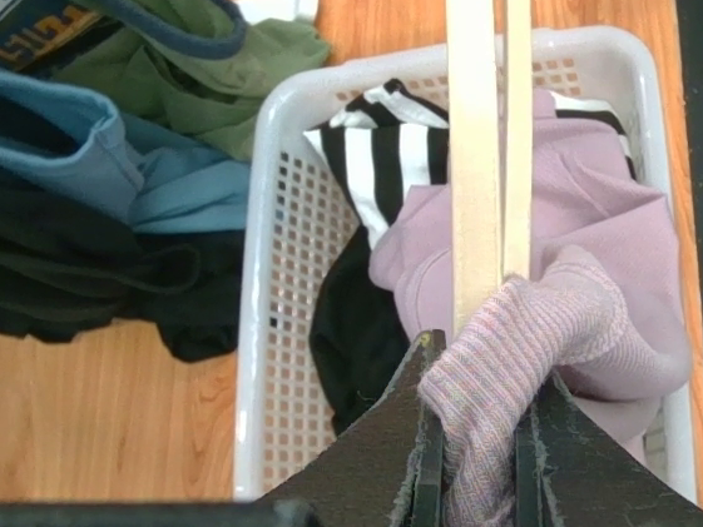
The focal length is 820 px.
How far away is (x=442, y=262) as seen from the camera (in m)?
0.464

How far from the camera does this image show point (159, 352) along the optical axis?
67.8 cm

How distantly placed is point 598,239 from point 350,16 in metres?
0.350

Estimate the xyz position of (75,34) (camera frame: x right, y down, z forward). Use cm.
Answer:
(-20.6, -17.5, 66.1)

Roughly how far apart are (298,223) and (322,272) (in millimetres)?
39

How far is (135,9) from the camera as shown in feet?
1.629

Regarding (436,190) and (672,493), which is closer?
(672,493)

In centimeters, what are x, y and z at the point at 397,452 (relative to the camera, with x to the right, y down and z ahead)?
(0.6, 2.2, 9.5)

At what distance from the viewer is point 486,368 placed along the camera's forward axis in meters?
0.111

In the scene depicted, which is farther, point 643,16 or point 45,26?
point 45,26

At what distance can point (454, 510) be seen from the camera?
0.102m

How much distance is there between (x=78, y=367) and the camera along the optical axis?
2.314 ft

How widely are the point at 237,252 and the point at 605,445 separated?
1.755ft

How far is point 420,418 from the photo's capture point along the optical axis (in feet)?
0.346

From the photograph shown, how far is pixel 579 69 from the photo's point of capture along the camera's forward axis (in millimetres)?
507

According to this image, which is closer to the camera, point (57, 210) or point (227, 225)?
point (57, 210)

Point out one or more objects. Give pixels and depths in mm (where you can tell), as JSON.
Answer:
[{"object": "fabric", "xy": [559, 327], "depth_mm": 124}, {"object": "hanger", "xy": [488, 26]}]

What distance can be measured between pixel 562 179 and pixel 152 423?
0.378m
